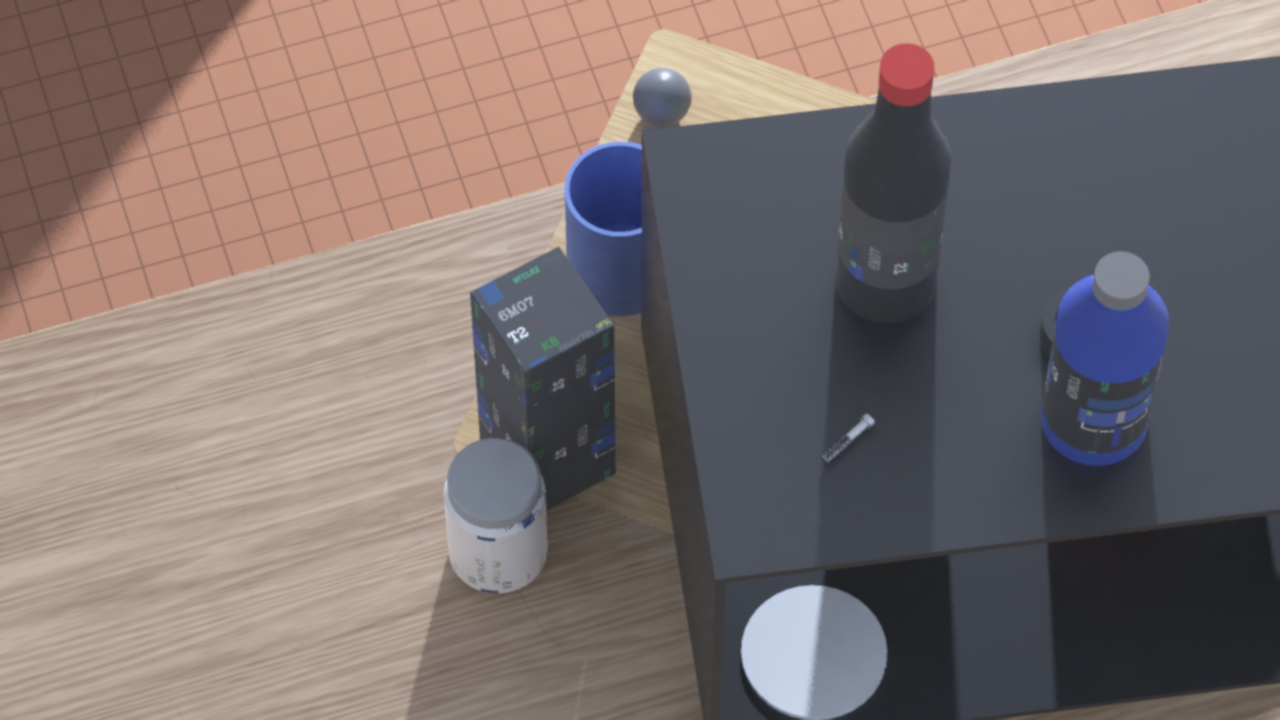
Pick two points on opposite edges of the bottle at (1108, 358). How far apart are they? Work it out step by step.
Physical size ≈ 6.1 cm
Edges: (1052, 347), (1159, 369)
Apparent size = sqrt((1159 - 1052)^2 + (369 - 347)^2) = 109 px
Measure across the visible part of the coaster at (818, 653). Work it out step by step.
Physical size ≈ 9.1 cm
Edges: (741, 653), (886, 653)
Apparent size = 886 - 741 = 145 px
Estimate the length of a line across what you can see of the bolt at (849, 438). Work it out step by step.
Physical size ≈ 3.8 cm
Edges: (826, 462), (871, 417)
Apparent size = sqrt((871 - 826)^2 + (462 - 417)^2) = 64 px
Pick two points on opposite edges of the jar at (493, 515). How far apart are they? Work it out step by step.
Physical size ≈ 6.2 cm
Edges: (446, 517), (545, 513)
Apparent size = sqrt((545 - 446)^2 + (517 - 513)^2) = 99 px
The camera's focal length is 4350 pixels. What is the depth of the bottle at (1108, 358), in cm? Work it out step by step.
Distance from the camera = focal length * physical size / apparent size = 4350 * 6.1 / 109 = 243.4 cm
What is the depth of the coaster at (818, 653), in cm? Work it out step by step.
Distance from the camera = focal length * physical size / apparent size = 4350 * 9.1 / 145 = 273.0 cm
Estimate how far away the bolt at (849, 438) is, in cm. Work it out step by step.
Distance from the camera = focal length * physical size / apparent size = 4350 * 3.8 / 64 = 258.3 cm
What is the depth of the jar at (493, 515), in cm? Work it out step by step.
Distance from the camera = focal length * physical size / apparent size = 4350 * 6.2 / 99 = 272.4 cm
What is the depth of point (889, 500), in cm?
250.5
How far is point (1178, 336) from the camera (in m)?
2.56
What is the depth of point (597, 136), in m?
3.75
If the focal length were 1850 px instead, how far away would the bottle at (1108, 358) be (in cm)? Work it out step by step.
Distance from the camera = focal length * physical size / apparent size = 1850 * 6.1 / 109 = 103.5 cm
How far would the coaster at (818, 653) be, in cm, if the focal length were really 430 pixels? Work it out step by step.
Distance from the camera = focal length * physical size / apparent size = 430 * 9.1 / 145 = 27.0 cm
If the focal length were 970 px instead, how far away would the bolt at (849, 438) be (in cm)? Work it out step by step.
Distance from the camera = focal length * physical size / apparent size = 970 * 3.8 / 64 = 57.6 cm
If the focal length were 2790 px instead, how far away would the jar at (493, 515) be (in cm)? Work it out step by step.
Distance from the camera = focal length * physical size / apparent size = 2790 * 6.2 / 99 = 174.7 cm
